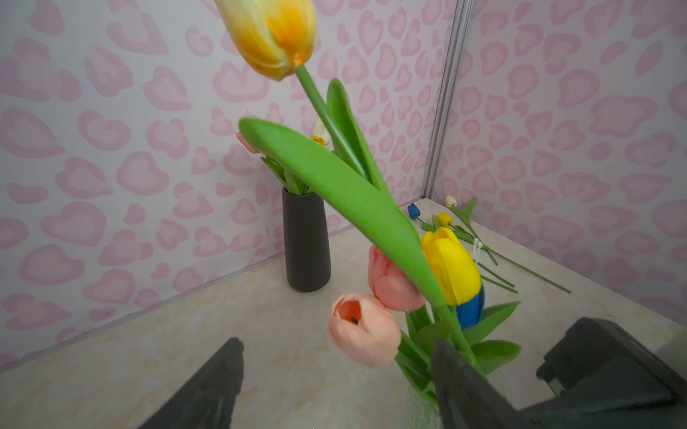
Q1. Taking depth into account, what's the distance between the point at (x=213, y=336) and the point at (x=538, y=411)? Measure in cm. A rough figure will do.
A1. 46

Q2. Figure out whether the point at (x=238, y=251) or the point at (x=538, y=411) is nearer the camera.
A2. point at (x=538, y=411)

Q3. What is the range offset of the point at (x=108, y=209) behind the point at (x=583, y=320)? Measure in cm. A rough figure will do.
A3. 25

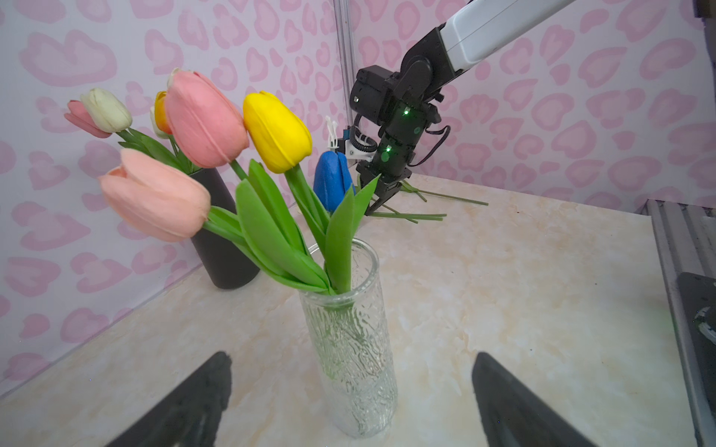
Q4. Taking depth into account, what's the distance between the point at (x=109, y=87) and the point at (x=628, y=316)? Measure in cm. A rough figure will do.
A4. 82

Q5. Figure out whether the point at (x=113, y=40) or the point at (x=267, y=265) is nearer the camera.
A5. point at (x=267, y=265)

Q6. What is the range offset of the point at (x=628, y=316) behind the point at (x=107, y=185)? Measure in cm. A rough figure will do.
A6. 22

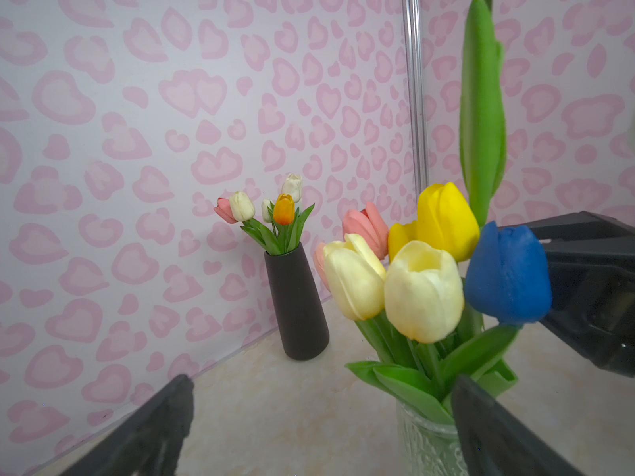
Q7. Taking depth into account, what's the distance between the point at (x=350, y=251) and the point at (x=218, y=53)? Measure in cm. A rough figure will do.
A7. 55

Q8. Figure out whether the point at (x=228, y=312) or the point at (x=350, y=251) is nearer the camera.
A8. point at (x=350, y=251)

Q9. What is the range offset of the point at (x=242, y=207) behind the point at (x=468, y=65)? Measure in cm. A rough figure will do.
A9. 27

